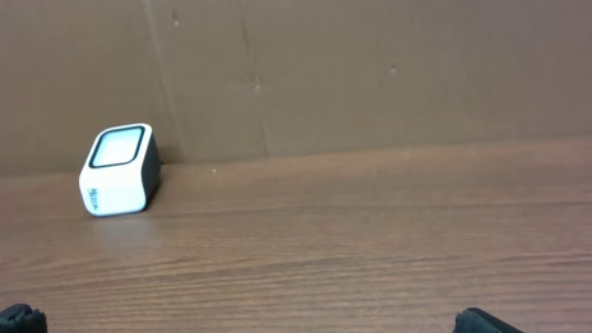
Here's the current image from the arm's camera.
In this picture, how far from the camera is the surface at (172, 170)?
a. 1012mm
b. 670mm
b

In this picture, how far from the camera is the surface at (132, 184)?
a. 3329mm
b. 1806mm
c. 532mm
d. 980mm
c

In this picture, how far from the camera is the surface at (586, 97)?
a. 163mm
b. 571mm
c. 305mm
b

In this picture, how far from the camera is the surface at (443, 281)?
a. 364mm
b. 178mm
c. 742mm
a

